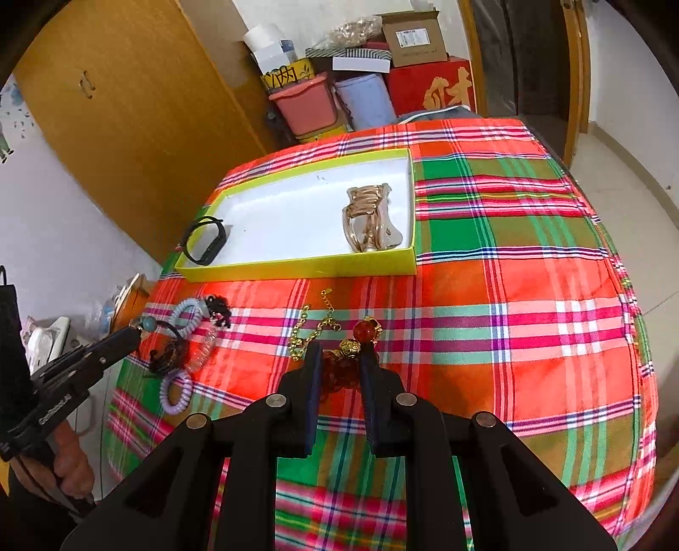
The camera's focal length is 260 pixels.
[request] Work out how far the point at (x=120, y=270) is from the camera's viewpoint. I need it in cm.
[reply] 88.8 cm.
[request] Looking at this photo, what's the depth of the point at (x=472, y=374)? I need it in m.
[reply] 0.148 m.
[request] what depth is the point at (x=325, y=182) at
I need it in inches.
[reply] 12.4 in.
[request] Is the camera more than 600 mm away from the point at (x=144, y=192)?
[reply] Yep.
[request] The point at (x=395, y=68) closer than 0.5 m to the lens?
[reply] Nope.
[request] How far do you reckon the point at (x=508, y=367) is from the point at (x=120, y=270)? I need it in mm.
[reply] 1343 mm.
